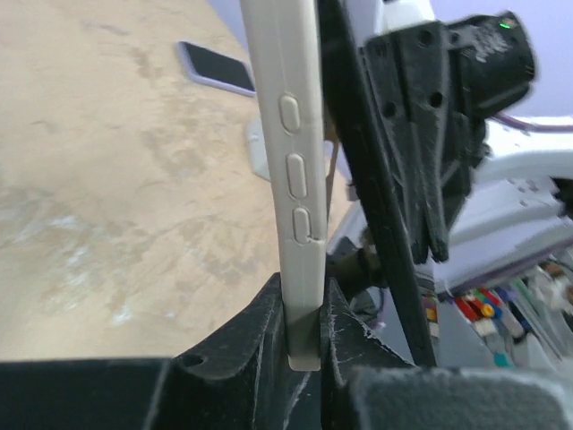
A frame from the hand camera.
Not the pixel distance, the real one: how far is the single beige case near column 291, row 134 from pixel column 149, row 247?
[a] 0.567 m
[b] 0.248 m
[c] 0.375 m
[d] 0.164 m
c
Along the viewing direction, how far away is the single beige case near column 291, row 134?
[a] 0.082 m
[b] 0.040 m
a
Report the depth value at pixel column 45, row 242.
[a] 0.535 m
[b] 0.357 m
b
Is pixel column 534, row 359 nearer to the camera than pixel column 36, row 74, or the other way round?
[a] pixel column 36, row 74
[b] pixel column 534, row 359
a
